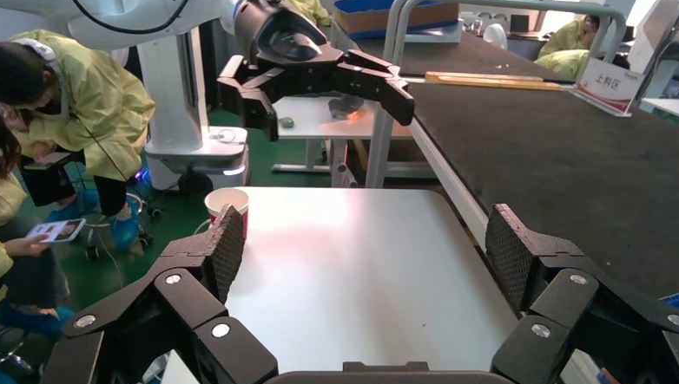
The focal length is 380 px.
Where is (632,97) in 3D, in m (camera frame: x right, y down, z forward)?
(0.677, -0.219, 0.869)

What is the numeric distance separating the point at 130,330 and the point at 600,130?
36.67 inches

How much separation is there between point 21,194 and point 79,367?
1.224 m

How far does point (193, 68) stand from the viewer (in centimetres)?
183.5

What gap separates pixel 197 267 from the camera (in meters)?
0.107

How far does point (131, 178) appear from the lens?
2.042m

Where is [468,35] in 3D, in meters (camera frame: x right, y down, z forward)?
(0.580, -0.707, 1.699)

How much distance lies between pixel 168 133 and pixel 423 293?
1674mm

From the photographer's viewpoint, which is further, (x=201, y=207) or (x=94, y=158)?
(x=201, y=207)

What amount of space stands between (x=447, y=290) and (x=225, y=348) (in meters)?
0.669

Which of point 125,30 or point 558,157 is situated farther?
point 558,157

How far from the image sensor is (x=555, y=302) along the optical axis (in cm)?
8.9

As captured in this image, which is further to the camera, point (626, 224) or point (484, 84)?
point (484, 84)

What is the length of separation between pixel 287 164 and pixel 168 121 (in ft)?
2.535

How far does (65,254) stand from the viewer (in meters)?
1.655

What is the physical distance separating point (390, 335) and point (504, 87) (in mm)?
748

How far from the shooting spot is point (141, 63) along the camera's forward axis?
5.719ft

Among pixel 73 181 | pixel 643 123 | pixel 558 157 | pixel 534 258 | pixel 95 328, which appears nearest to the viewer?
pixel 95 328

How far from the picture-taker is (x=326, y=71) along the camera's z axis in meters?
0.310

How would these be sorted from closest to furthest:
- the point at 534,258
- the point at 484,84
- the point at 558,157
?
the point at 534,258 < the point at 558,157 < the point at 484,84

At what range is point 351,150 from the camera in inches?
56.59

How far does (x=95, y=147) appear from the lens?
1361 millimetres

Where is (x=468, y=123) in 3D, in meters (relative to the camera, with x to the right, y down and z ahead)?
(0.266, -0.142, 0.781)
